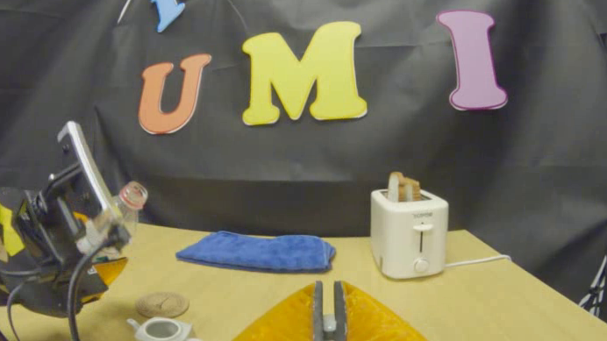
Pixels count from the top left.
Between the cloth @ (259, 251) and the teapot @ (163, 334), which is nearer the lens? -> the teapot
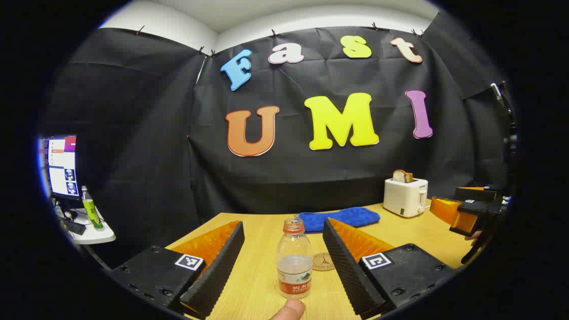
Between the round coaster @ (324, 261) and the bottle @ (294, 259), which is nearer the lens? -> the bottle
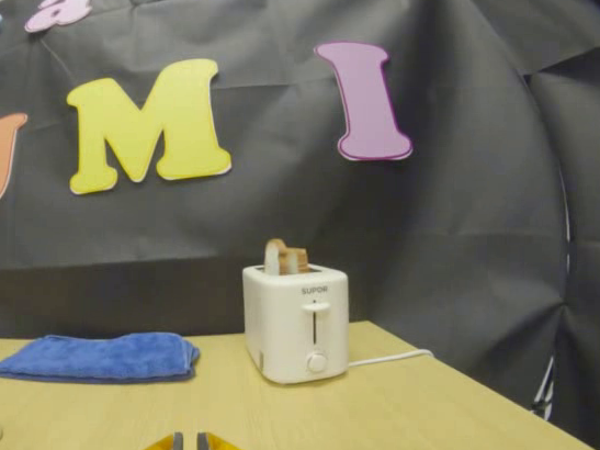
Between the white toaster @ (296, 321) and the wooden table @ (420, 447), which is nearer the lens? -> the wooden table
